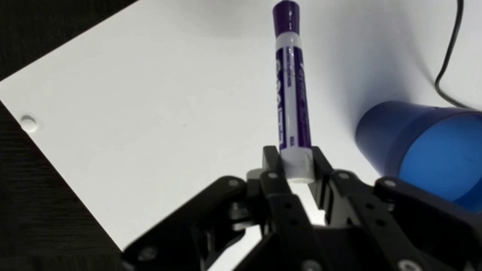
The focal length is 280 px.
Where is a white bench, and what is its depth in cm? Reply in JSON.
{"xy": [169, 113], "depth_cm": 24.2}
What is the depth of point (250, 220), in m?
0.12
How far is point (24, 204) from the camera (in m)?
0.96
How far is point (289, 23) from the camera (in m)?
0.18
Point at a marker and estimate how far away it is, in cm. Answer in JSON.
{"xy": [292, 94], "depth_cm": 16.8}
